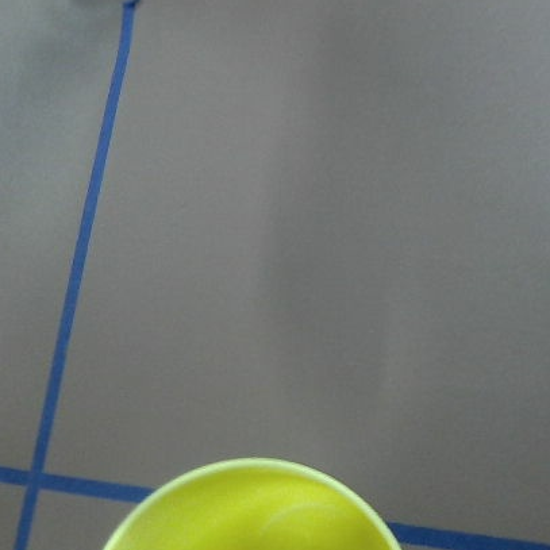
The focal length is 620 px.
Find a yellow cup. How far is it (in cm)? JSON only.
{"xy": [241, 525], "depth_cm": 20.2}
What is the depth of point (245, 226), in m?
0.423
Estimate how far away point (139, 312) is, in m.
0.419
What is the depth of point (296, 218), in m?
0.417
